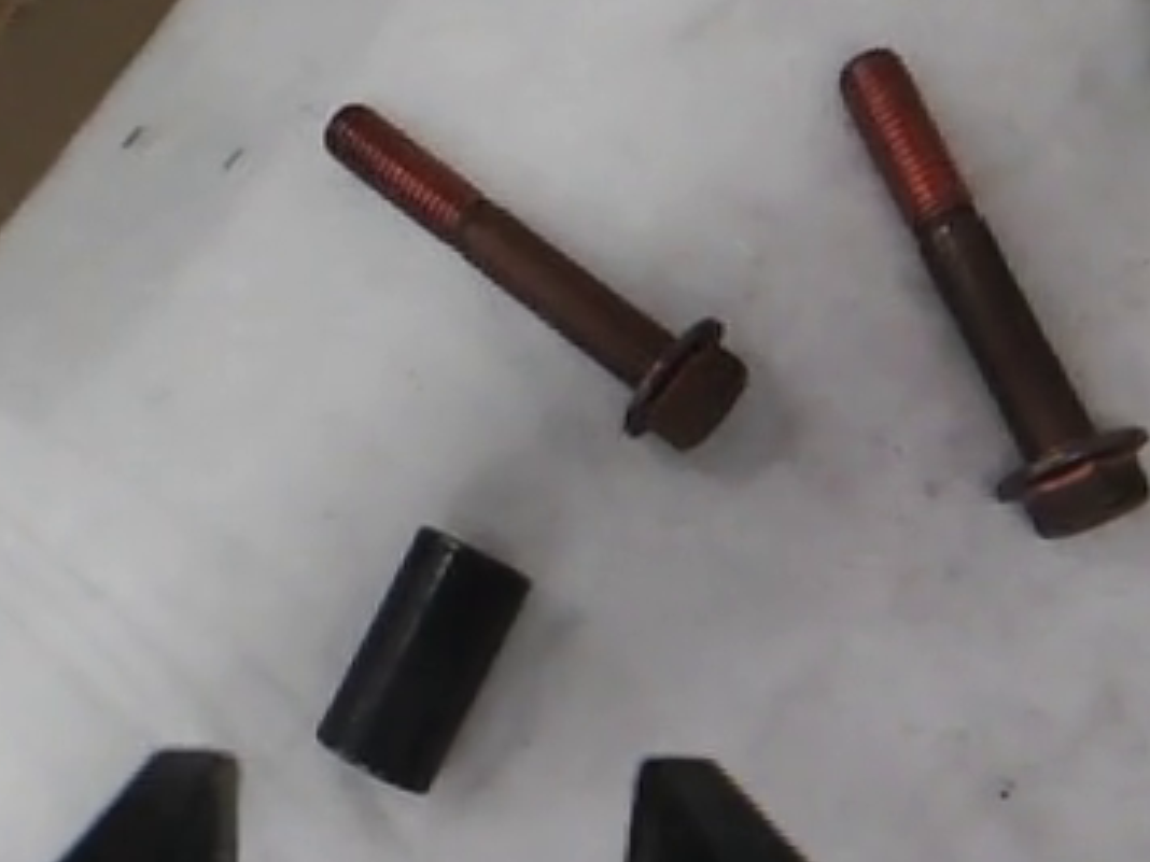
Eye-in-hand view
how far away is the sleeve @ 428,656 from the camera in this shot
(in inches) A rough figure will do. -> 9
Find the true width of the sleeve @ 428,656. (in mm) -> 18
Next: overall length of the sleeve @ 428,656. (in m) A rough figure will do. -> 0.03
